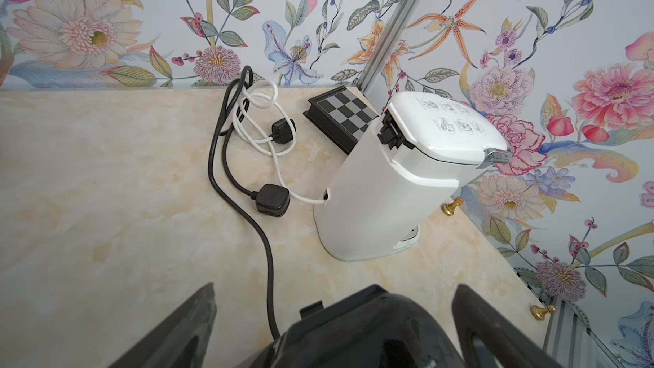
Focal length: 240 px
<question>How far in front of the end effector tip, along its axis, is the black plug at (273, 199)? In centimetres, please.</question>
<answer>About 22.7 cm</answer>
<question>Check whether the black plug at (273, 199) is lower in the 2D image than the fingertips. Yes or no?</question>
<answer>No</answer>
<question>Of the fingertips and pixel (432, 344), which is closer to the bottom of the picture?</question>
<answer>Pixel (432, 344)</answer>
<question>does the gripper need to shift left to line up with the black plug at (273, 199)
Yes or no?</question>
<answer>Yes</answer>
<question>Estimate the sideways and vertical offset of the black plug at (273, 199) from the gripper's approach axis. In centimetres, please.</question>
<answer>9.0 cm to the left, 11.3 cm down</answer>
